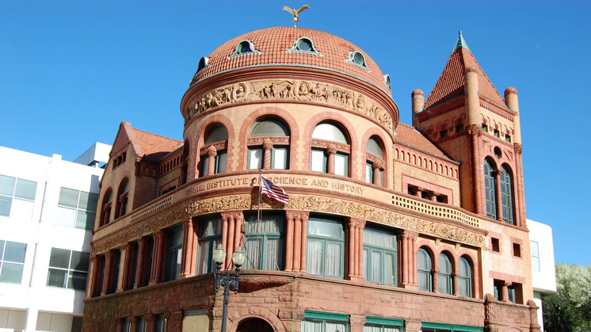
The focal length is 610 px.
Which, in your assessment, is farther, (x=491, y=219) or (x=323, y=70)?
(x=491, y=219)

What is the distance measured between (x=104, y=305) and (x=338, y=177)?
673 inches

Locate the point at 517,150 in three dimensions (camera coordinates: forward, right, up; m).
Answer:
(38.25, 13.88, 0.99)

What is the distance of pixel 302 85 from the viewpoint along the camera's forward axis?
91.2 feet

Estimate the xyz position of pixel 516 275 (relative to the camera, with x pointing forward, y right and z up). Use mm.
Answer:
(34344, 12377, -6133)

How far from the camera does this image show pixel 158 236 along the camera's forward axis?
99.6 feet

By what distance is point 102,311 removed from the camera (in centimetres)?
3497

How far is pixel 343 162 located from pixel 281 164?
114 inches

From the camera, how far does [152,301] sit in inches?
1156

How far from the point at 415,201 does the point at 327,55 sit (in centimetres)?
815

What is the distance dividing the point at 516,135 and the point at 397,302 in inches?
662

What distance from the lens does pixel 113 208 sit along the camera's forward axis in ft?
122

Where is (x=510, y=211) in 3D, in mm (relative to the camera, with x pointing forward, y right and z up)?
(36750, 12912, -2758)

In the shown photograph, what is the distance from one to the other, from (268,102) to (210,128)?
137 inches

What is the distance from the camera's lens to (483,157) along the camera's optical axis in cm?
3553

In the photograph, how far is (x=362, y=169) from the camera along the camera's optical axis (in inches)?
1097

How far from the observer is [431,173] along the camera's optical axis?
112 feet

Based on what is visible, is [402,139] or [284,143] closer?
[284,143]

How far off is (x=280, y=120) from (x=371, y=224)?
6.25 meters

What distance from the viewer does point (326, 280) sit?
24.6 metres

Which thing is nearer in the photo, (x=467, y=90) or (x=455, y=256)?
(x=455, y=256)
